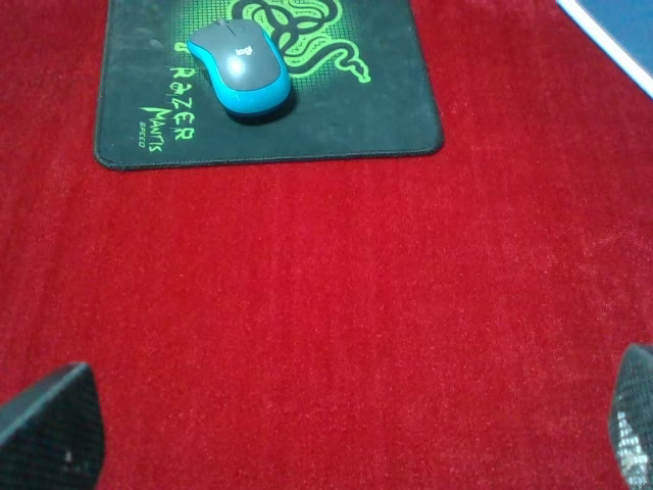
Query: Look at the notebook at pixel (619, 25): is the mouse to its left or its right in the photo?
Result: Left
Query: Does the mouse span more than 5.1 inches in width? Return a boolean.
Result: False
